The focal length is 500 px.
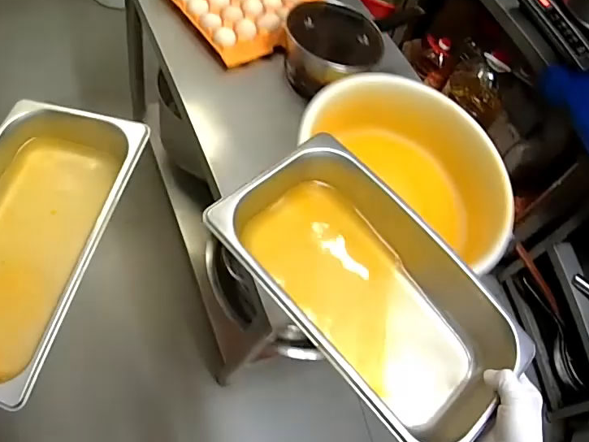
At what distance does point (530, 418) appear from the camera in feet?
1.278

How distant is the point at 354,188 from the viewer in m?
0.521

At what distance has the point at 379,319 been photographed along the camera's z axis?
1.752ft

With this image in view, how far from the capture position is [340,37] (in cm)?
85.0

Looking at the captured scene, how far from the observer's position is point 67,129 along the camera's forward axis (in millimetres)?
518

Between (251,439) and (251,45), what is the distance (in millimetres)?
954

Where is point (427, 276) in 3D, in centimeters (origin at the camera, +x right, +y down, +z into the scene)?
(14.4, 5.6, 51.8)

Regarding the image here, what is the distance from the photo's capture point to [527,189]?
1.676 metres

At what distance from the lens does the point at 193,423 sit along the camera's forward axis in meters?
1.246

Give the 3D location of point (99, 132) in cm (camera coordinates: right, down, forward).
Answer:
(-21.6, -10.1, 52.5)

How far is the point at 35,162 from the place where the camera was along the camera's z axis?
503 mm

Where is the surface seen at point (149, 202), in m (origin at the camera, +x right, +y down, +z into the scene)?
(-0.434, -0.055, 1.459)

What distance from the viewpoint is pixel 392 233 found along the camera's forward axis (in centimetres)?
52.4
